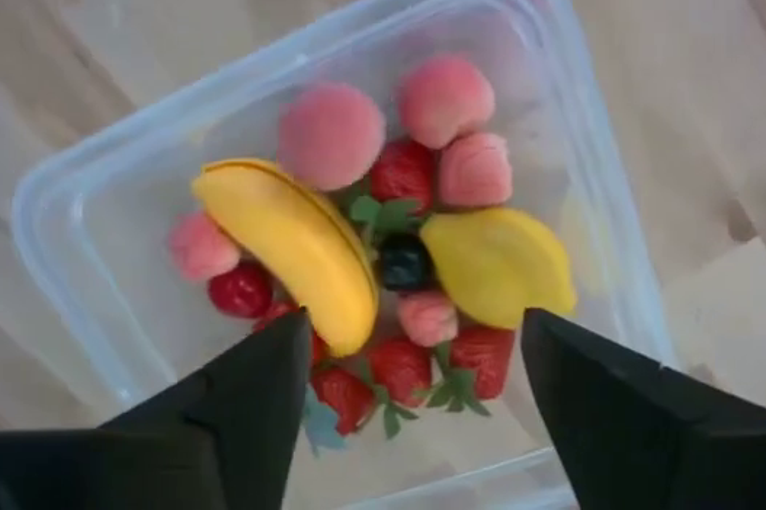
If the banana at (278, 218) and the small glossy black fruit at (404, 265) are sorted by x with reverse=False, which ends up last, the small glossy black fruit at (404, 265) or the banana? the small glossy black fruit
A cursor meant for the small glossy black fruit at (404, 265) was placed on the banana by mistake. Which direction, as seen in this photo, corrects it: right or left? right
